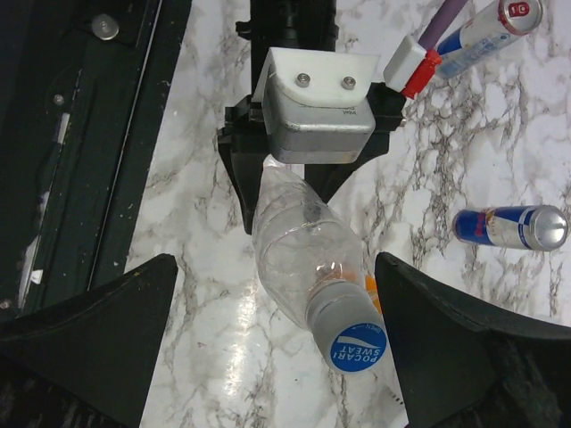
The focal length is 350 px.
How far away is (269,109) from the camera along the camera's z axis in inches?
5.90

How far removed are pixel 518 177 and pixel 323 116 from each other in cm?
52.2

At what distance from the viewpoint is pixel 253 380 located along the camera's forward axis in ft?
1.472

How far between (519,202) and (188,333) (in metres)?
0.518

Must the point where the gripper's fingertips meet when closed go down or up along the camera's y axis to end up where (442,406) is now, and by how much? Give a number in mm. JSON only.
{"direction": "down", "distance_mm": 27}

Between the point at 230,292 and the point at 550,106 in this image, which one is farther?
the point at 550,106

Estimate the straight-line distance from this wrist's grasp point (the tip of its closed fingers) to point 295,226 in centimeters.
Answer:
4.7

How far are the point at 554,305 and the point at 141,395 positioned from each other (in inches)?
25.36

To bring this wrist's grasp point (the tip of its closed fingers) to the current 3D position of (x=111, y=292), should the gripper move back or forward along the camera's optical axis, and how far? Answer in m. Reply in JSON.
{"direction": "back", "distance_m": 0.047}

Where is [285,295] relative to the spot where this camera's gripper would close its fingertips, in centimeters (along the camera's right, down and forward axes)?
(0.5, 2.1, 3.0)

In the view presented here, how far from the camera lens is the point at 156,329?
128 millimetres

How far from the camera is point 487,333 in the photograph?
0.065m

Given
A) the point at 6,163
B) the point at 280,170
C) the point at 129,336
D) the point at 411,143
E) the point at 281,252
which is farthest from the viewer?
the point at 411,143

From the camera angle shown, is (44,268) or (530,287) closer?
(44,268)

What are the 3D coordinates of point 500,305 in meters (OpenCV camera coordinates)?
(0.324, 0.136, 0.527)

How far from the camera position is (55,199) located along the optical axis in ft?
1.321

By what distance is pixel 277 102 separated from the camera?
14.0cm

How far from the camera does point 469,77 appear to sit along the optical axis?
1.697 ft

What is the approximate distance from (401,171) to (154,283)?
0.431 metres

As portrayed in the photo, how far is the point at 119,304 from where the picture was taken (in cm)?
10.0

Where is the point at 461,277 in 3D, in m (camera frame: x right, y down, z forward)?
(0.256, 0.091, 0.513)

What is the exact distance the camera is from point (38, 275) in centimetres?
39.9

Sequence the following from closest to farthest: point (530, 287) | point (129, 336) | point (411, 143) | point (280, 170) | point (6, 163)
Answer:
point (129, 336)
point (280, 170)
point (6, 163)
point (411, 143)
point (530, 287)

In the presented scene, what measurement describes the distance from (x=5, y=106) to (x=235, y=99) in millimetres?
259

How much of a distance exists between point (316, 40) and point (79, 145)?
32.9cm

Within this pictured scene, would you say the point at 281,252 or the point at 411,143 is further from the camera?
the point at 411,143

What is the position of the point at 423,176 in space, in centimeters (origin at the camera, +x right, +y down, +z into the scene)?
(19.4, -5.7, 50.0)
